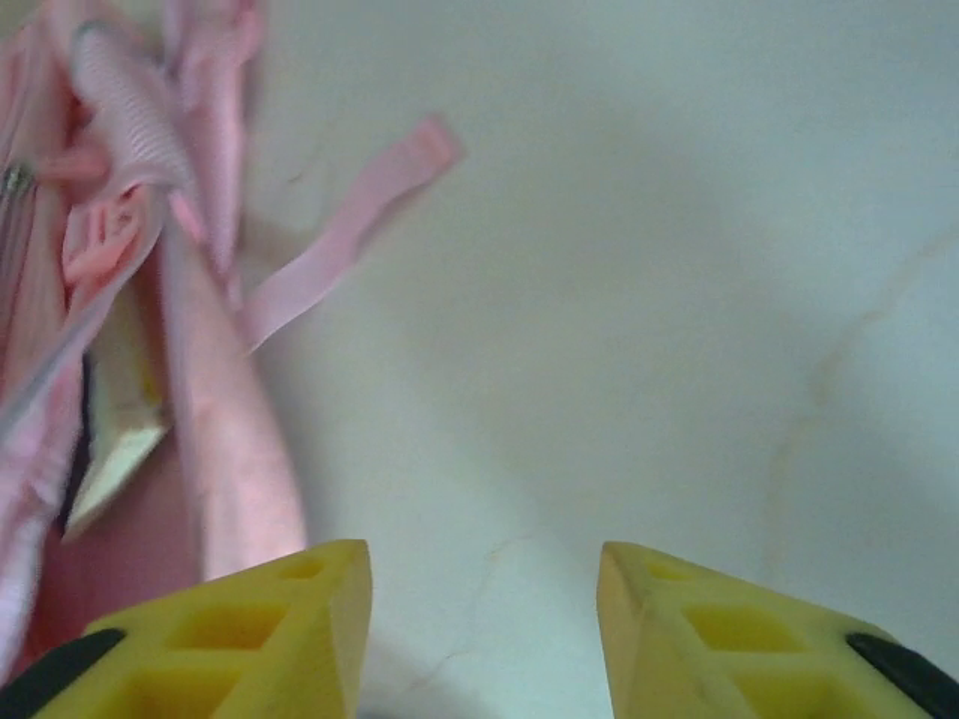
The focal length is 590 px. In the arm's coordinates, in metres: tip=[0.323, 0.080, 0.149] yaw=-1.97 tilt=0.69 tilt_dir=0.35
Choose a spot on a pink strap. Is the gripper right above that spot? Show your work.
Pink strap: pixel (414, 161)
Going straight down, the gripper lands at: (669, 461)
Error right in the picture ≈ -0.110 m
Error up in the picture ≈ 0.127 m
Picture right, in the arm's axes = (cos(yaw), sin(yaw)) = (cos(-1.97), sin(-1.97)) = (-0.389, -0.921)
Picture up, in the arm's axes = (-sin(yaw), cos(yaw)) = (0.921, -0.389)
Move = error right × picture right + error up × picture up = -0.110 × (-0.389, -0.921) + 0.127 × (0.921, -0.389) = (0.160, 0.052) m
Target = tip + move = (0.323, 0.080) + (0.160, 0.052) = (0.483, 0.132) m
Length of the move = √(0.160² + 0.052²) = 0.168 m
Lined up (within 0.02 m)? 0.168 ≥ 0.02, so no
